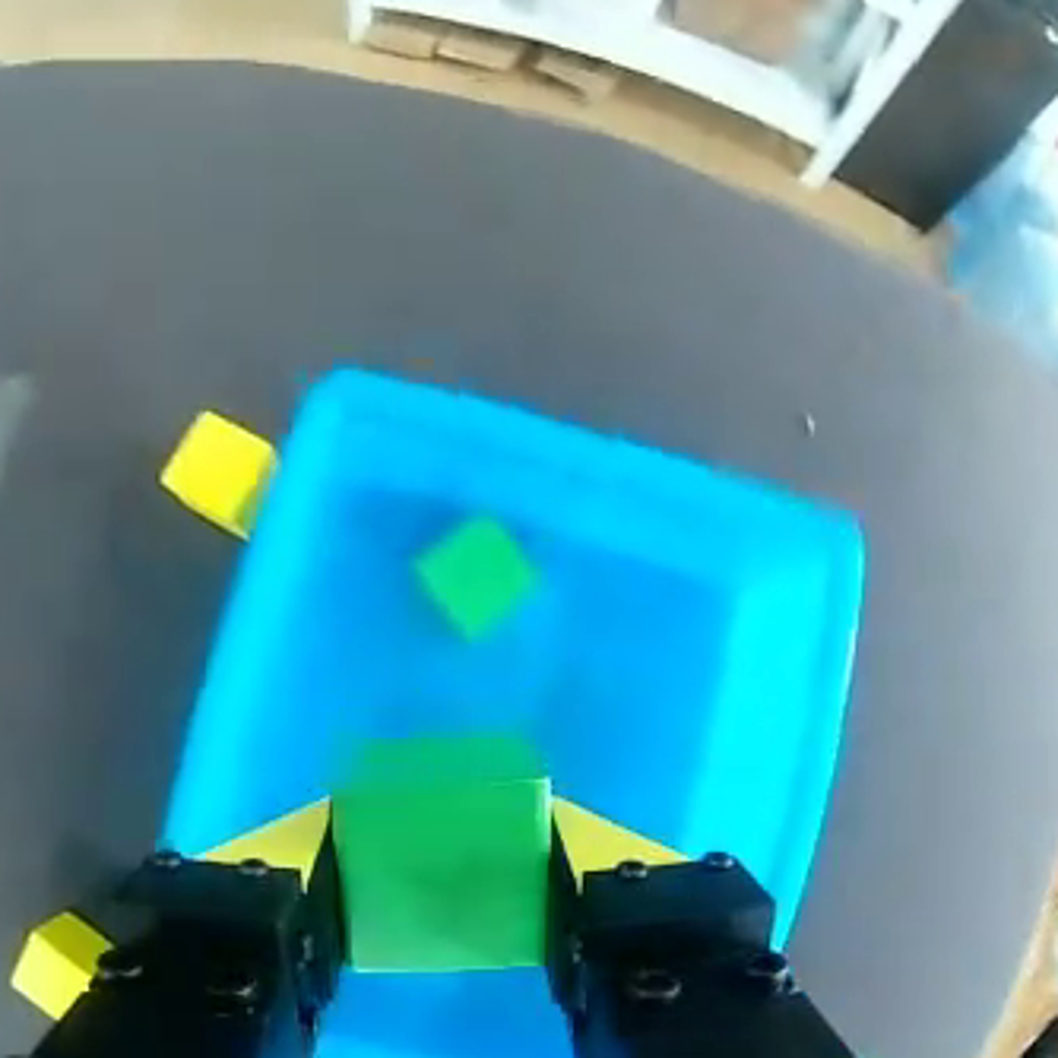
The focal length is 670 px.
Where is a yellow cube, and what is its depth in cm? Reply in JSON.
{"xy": [216, 473], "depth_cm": 21.0}
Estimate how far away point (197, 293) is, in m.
0.26
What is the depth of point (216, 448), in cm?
21.2
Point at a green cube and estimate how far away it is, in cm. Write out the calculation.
Position in the image: (479, 571)
Endpoints: (446, 535), (506, 612)
Span in the image = √((506 - 446)² + (612 - 535)²) = 98 px
True span ≈ 3.0 cm
Distance = focal length · true span / span in the image = 670 · 3.0 / 98 = 20.5 cm
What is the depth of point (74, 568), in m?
0.23
